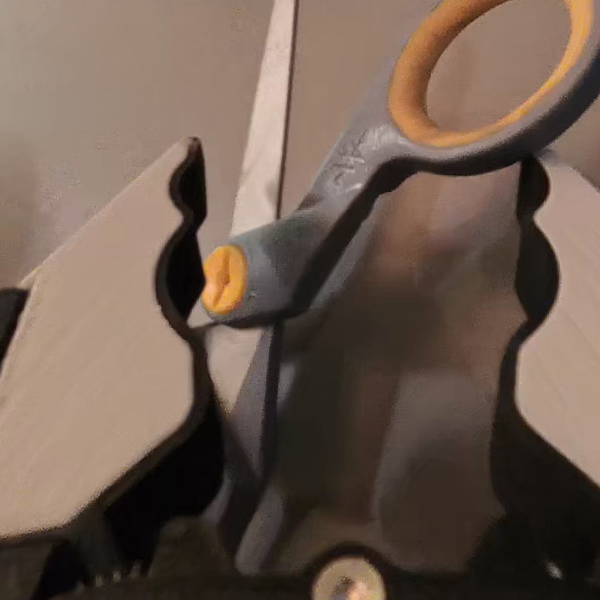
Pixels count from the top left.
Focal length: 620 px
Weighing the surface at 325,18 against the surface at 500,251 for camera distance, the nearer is the surface at 500,251.
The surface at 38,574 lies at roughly 6.5 cm from the camera.
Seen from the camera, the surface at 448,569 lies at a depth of 14.2 cm.
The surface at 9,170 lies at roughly 26.4 cm from the camera.
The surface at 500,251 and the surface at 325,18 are 10.9 cm apart.
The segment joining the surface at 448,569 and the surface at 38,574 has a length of 10.1 cm.
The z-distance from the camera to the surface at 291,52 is 20.8 cm.
